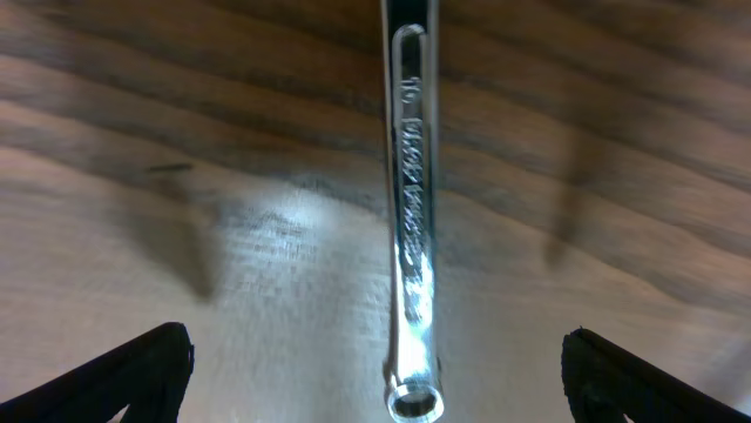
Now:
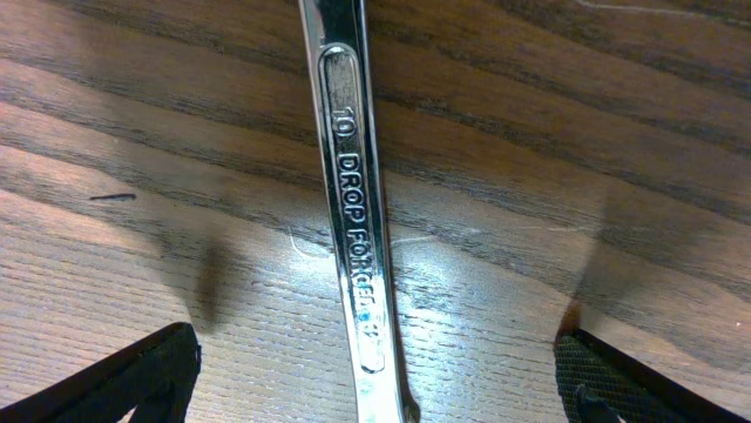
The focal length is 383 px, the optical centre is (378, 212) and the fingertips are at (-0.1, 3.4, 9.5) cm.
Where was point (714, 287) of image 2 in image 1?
[683, 232]
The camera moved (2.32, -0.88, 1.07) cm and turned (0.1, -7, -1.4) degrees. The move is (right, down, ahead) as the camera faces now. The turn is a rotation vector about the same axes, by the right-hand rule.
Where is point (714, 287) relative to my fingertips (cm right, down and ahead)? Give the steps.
Same point in image 1: (683, 232)
Lens distortion: small
With the camera's turn undone = (683, 232) rotated by (-0.1, 7, 1.4) degrees = (768, 244)
Parallax in x = 768 - 714 = 54 px
Pixels from centre = 768 - 378 = 390 px
Depth = (focal length × move right - pixels from centre × move ahead) / parallax = (383 × 2.32 - 390 × 1.07) / 54 = (888.56 - 417.3) / 54 = 471.26 / 54 = 8.7 cm
Right of the camera = (x - centre x) × depth / focal length = (714 - 378) × 8.7 / 383 = 7.6 cm
Down from the camera = (y - centre y) × depth / focal length = (287 - 212) × 8.7 / 383 = 1.7 cm
Offset = (right, down, depth) - fingertips = (7.6, 1.7, 8.7) - (-0.1, 3.4, 9.5) = (7.7, -1.7, -0.8) cm
Is that point where the fingertips would close? no
